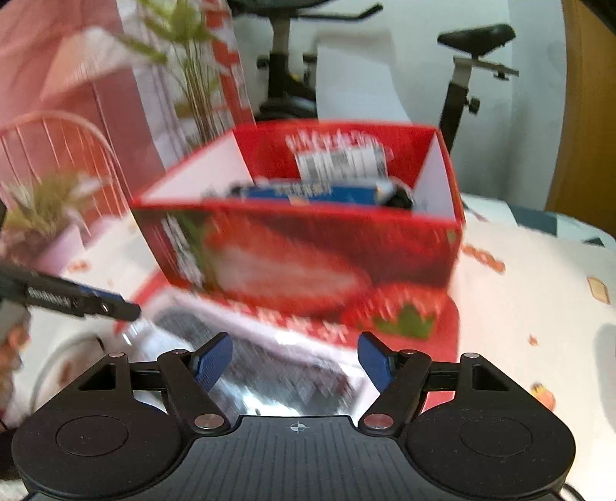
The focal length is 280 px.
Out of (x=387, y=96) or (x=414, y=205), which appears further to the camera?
(x=387, y=96)

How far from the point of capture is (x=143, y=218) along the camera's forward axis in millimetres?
268

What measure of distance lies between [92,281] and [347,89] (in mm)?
909

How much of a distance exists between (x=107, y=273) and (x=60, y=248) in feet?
0.526

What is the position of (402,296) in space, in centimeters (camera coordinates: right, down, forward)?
(8.5, 2.0, 21.3)

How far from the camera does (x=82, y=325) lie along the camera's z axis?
325 millimetres

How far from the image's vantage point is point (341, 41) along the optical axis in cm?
86.4

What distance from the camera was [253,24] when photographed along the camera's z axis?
0.857m

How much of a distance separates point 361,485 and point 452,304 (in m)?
0.272

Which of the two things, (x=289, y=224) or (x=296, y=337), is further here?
(x=296, y=337)

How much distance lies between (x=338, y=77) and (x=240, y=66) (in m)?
0.321

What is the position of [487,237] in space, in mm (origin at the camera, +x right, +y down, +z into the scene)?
(264, -44, 328)

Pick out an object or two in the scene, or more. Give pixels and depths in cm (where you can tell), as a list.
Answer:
- red box [308, 251]: 21.6 cm
- exercise bike [456, 101]: 63.8 cm
- potted plant [50, 227]: 39.9 cm
- white round plate [66, 358]: 28.4 cm
- pink wire chair [58, 154]

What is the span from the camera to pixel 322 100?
31.70 inches

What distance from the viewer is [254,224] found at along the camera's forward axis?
0.218 meters

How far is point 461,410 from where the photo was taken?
0.055 metres

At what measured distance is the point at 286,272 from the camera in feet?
0.794

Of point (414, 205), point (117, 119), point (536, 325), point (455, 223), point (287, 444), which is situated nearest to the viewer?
point (287, 444)
